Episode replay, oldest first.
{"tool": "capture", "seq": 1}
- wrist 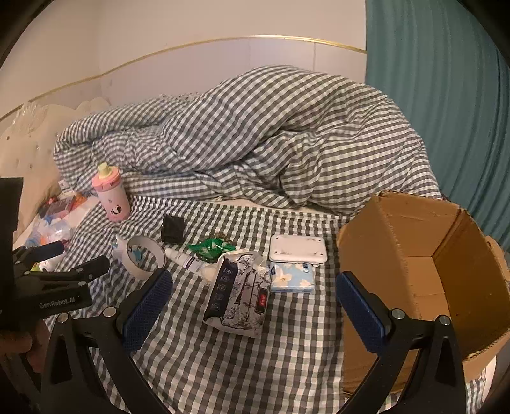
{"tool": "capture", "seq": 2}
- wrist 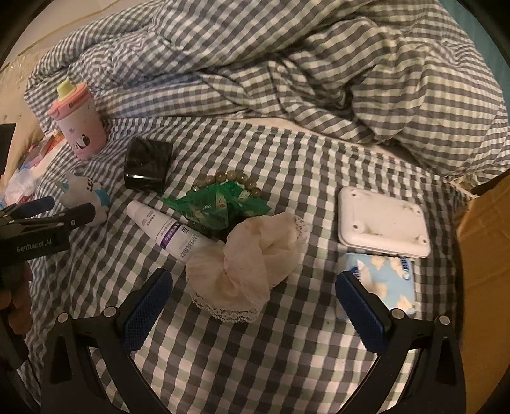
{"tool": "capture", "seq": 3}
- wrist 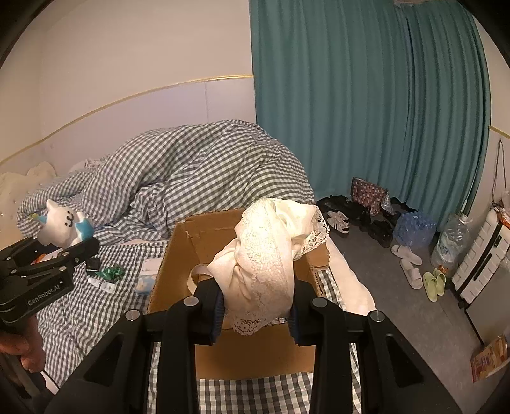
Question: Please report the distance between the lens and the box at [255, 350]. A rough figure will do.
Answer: 19 cm

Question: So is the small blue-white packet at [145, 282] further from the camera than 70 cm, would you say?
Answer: Nope

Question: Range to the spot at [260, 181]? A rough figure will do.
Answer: 57 cm

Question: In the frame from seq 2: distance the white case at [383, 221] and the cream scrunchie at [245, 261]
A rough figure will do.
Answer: 13 cm

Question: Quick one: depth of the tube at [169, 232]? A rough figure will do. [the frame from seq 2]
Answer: 16 cm

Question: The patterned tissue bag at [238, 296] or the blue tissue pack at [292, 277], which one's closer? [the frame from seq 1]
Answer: The patterned tissue bag

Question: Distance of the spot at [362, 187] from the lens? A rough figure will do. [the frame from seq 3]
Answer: 168 cm

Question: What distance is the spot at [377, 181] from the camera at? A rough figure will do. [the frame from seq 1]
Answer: 38 cm

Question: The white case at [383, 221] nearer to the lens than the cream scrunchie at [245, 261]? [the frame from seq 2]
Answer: Nope

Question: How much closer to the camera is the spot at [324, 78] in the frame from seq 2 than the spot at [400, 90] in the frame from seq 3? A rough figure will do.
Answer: 101 cm

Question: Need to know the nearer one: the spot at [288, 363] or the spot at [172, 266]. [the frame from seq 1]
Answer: The spot at [288, 363]

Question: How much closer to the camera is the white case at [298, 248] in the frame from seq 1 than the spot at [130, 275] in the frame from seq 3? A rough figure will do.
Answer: 11 cm

